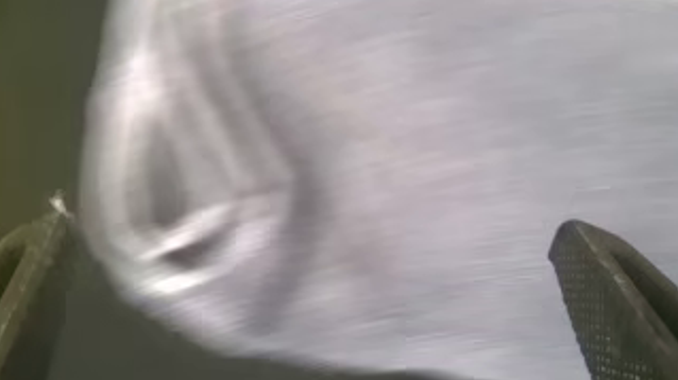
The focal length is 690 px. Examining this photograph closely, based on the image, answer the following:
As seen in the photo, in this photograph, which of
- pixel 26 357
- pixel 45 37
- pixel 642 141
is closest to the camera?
pixel 26 357

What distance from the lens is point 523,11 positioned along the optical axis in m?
0.167

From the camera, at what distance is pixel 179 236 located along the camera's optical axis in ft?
0.556

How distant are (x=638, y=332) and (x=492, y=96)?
81 mm

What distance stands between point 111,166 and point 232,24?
4.7cm

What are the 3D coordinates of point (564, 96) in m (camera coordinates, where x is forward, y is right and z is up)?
(0.170, 0.051, 0.021)

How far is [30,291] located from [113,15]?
0.139 metres

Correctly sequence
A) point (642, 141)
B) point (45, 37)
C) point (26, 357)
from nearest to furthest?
1. point (26, 357)
2. point (642, 141)
3. point (45, 37)

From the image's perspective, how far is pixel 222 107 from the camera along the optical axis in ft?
0.564

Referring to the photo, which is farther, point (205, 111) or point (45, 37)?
point (45, 37)

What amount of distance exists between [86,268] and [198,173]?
0.087 meters

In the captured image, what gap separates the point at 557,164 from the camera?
0.564 ft

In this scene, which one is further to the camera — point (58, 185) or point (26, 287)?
point (58, 185)

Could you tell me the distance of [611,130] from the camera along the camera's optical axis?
0.557 feet

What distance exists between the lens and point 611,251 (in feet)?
0.392

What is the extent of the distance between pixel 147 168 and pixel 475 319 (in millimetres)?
91

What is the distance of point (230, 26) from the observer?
172mm

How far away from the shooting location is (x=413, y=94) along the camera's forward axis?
173 millimetres

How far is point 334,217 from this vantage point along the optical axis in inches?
7.01

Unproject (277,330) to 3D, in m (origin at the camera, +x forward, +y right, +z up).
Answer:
(0.177, -0.016, -0.037)

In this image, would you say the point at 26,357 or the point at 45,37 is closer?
the point at 26,357

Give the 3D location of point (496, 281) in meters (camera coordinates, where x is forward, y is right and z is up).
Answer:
(0.177, 0.039, -0.023)

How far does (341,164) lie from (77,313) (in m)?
0.118
